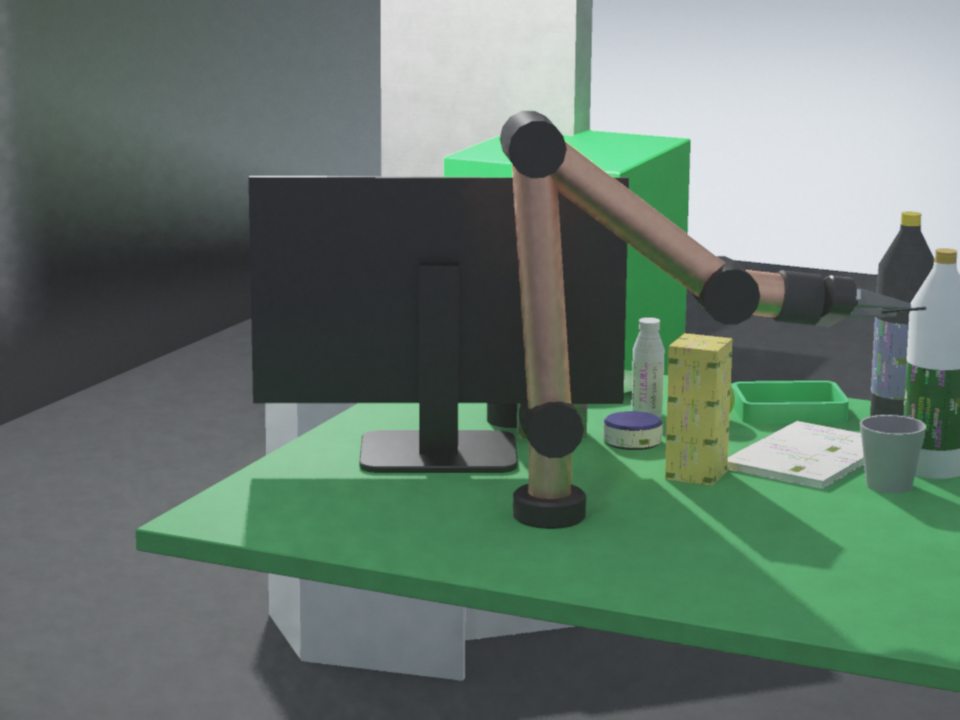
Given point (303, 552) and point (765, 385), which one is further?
point (765, 385)

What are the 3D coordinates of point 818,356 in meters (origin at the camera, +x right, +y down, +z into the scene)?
(1.015, -0.010, 6.960)

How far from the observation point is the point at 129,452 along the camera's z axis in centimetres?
601.0

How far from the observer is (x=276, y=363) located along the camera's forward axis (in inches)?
127.22

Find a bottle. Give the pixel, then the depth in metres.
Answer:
(936,368), 3.147 metres

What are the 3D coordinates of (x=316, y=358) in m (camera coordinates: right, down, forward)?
(-0.228, -0.002, 3.230)

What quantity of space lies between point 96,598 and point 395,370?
1982 mm

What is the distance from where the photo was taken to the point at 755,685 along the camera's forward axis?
4.59 metres

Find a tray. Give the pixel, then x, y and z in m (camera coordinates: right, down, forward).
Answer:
[790, 402], at (0.472, 0.065, 3.526)

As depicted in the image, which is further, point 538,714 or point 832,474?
point 538,714

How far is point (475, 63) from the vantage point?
20.756ft

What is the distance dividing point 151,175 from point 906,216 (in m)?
3.73

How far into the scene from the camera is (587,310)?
3220 millimetres

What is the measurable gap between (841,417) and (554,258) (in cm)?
72.0

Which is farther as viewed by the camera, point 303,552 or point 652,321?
point 652,321

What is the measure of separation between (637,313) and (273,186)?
9.593 feet

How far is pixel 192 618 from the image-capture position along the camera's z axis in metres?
4.91

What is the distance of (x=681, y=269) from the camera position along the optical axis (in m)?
2.92

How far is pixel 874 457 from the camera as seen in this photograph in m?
3.11
